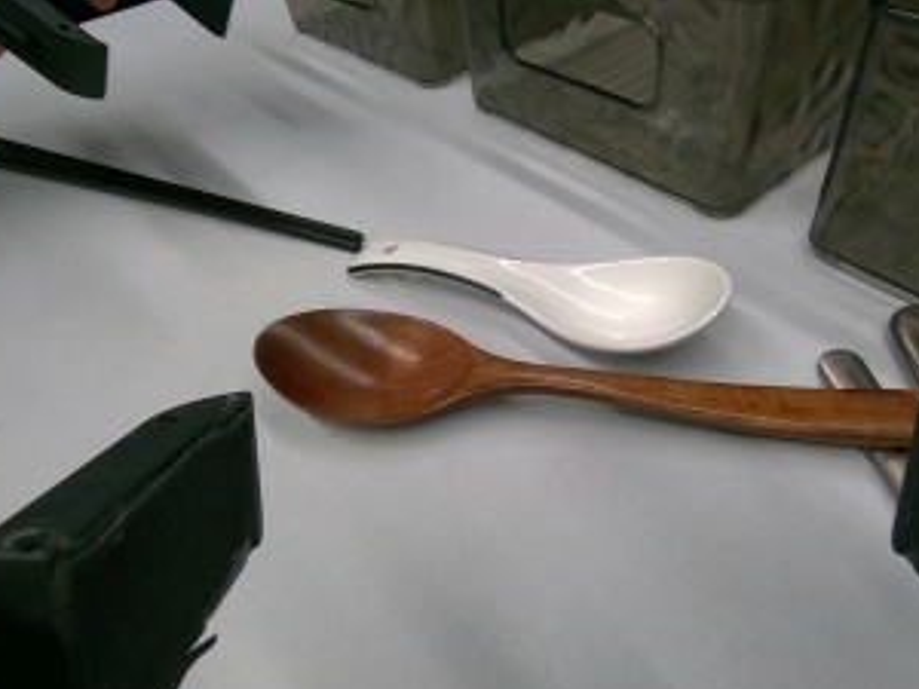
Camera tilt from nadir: 46 degrees
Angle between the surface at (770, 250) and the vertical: 90 degrees
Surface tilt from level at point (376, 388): 19 degrees
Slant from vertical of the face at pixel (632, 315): 79 degrees
